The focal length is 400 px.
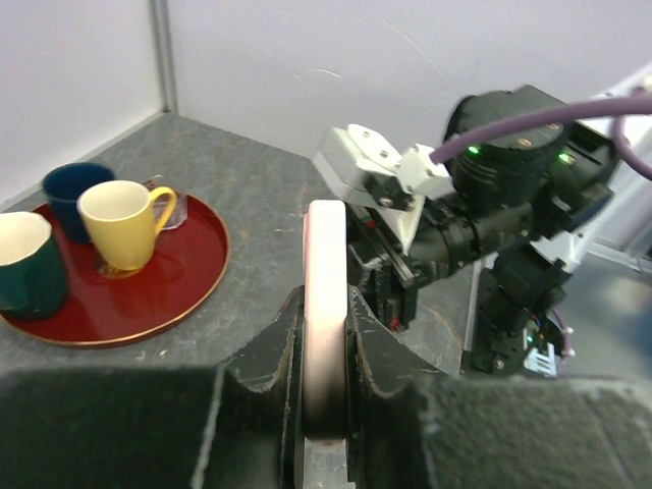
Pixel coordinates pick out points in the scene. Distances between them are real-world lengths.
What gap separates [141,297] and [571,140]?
508mm

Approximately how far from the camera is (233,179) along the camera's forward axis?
74.1cm

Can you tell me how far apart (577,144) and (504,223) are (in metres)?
0.093

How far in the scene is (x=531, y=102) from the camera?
0.237 m

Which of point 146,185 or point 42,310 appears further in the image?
point 146,185

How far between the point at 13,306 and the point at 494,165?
506mm

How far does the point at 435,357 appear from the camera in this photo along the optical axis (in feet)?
1.749

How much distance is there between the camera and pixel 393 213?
0.772ft

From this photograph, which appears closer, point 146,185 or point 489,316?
point 489,316

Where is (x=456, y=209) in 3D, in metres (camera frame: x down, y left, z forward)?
(-0.025, -0.087, 0.277)

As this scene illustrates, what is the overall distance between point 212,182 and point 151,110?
1.001ft

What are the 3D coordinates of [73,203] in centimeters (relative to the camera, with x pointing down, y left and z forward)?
(-5.5, 33.1, 50.8)

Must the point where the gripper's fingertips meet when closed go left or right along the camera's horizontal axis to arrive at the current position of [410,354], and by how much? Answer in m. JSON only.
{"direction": "right", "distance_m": 0.019}

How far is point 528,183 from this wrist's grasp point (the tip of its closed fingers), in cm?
16.3

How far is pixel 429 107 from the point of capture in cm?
73.0

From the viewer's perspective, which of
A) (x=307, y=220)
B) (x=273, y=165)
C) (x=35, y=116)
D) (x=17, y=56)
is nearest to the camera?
(x=307, y=220)

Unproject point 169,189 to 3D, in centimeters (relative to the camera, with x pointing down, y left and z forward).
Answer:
(-7.6, 22.2, 54.5)

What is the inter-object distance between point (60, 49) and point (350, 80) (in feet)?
1.587

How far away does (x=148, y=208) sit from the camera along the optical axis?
50.1 cm

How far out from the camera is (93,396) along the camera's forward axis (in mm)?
33

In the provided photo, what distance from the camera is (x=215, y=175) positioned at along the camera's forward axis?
2.425ft

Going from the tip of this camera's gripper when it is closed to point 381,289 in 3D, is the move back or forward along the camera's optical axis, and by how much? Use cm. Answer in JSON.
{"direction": "forward", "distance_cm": 11.0}

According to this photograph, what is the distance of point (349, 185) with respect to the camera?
8.15 inches

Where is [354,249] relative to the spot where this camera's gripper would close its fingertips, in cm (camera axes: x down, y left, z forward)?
(-1.7, -1.5, 9.8)

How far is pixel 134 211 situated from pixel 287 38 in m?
0.445

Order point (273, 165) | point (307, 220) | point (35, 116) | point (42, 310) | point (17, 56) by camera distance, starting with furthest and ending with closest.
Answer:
point (273, 165) → point (35, 116) → point (17, 56) → point (42, 310) → point (307, 220)

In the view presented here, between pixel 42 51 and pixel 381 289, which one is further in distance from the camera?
pixel 42 51
